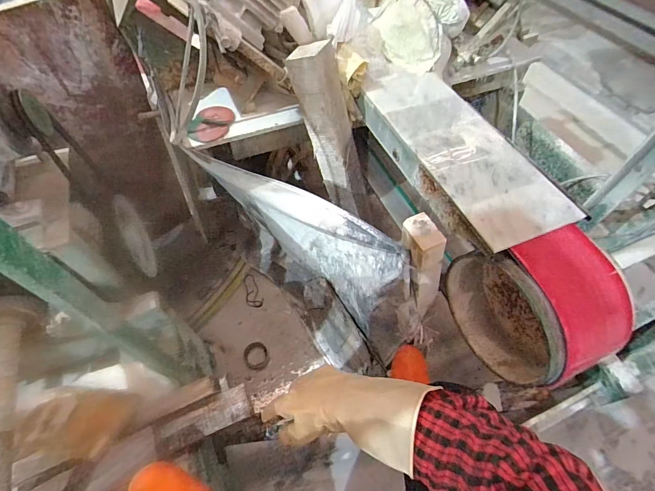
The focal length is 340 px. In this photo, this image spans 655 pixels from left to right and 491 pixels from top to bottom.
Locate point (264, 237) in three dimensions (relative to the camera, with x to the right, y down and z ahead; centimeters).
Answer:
(-24.9, -3.3, 136.4)

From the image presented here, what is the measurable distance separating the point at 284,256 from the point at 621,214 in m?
1.075

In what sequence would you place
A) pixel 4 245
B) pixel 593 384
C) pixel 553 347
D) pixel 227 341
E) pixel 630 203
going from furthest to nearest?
1. pixel 227 341
2. pixel 630 203
3. pixel 593 384
4. pixel 553 347
5. pixel 4 245

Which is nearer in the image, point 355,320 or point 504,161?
point 504,161

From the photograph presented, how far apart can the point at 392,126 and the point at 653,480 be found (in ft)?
4.181

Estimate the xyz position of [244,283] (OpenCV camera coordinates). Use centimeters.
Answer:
(-32.8, 15.2, 136.7)

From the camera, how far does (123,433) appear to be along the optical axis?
62.9cm

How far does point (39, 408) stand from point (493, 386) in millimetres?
987

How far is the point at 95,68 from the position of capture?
82.3 centimetres

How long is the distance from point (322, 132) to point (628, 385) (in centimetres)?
87.5

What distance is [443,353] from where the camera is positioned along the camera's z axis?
124.3 cm

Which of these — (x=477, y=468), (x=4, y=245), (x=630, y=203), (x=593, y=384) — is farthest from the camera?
(x=630, y=203)

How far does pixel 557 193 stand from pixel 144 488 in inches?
34.43

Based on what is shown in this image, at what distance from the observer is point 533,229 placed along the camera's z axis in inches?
23.21

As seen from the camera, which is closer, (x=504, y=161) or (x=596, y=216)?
(x=504, y=161)

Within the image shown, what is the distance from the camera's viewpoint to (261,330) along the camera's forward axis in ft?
4.141

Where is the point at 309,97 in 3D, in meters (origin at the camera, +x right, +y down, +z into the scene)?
(-0.039, -0.328, 0.762)

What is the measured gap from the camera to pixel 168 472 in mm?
566

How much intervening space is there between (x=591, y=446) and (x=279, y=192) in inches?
48.16

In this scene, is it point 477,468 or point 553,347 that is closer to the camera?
point 477,468

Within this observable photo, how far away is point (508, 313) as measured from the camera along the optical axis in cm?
71.8

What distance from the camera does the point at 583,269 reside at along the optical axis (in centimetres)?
55.3

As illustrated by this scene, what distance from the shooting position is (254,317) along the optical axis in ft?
4.242
